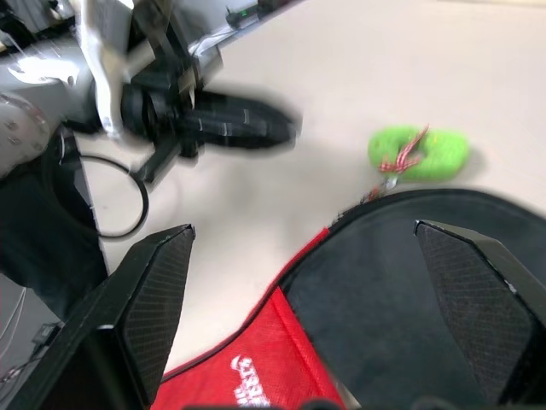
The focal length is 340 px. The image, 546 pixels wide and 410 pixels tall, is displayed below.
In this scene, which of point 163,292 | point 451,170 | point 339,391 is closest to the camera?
point 163,292

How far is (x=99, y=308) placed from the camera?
0.062 metres

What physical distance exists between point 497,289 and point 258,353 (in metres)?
0.173

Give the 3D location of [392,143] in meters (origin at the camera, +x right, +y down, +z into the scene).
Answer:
(0.108, -0.054, 0.291)

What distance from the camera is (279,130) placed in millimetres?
191

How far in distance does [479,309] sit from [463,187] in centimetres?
20.7

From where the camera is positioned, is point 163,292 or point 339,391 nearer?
point 163,292

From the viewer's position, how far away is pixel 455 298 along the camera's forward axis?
3.26 inches

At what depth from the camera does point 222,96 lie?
20.8 cm

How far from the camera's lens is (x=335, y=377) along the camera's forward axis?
19.3 centimetres

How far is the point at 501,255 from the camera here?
73mm

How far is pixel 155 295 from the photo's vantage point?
73mm

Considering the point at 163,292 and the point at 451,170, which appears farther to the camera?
the point at 451,170

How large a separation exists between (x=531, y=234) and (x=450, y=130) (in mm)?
118

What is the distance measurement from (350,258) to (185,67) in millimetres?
168

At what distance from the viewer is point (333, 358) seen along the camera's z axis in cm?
20.0

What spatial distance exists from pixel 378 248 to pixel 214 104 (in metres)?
0.148

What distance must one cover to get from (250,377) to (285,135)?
0.148 metres

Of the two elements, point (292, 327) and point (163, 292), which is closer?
point (163, 292)

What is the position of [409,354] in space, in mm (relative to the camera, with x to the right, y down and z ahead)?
(80, 85, 188)

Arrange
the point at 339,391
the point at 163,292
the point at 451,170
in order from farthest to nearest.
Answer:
1. the point at 451,170
2. the point at 339,391
3. the point at 163,292

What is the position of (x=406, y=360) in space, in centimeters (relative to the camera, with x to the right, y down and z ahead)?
(7.8, 8.7, 18.7)

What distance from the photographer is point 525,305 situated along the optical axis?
0.061 metres
